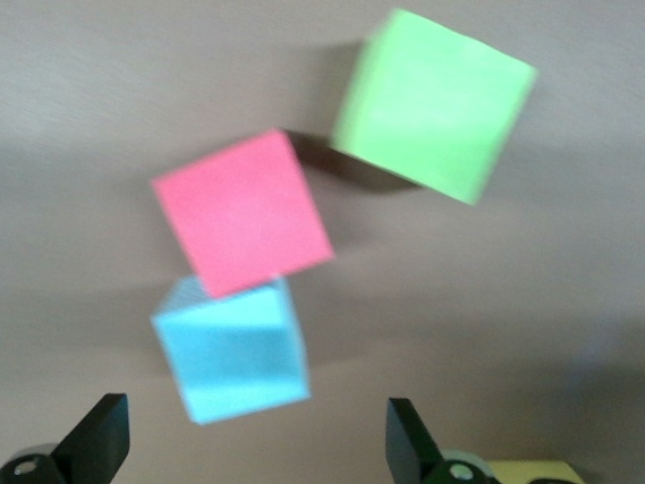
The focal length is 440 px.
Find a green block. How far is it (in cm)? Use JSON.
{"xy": [432, 103], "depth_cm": 18.1}
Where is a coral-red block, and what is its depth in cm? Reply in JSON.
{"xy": [243, 210], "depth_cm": 19.2}
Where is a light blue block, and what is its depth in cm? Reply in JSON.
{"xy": [238, 353], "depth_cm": 21.2}
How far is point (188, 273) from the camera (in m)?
0.262
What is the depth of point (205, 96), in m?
0.235
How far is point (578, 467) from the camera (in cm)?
30.3
